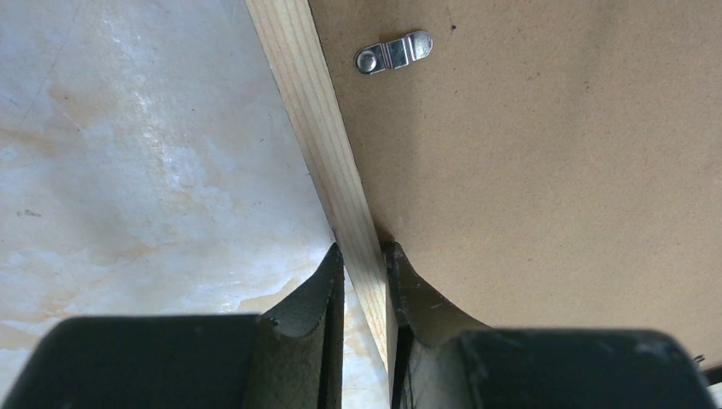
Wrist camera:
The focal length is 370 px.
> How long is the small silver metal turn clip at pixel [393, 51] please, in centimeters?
Around 2.5 cm
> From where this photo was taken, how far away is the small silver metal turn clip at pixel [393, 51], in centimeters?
Around 11.2 cm
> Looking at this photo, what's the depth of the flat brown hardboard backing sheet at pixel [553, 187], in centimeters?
Around 15.5 cm
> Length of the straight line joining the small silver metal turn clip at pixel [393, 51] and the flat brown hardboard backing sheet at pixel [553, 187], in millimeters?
Around 92 mm
